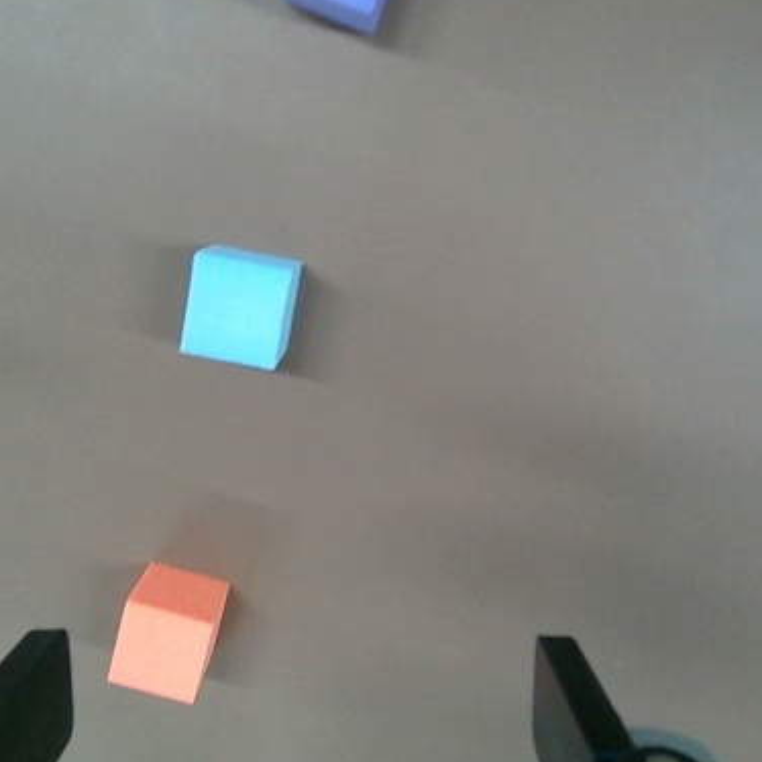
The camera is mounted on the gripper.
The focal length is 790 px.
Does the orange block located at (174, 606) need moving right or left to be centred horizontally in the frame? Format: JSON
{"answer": "right"}

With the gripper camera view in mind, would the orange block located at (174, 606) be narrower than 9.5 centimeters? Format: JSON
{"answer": true}

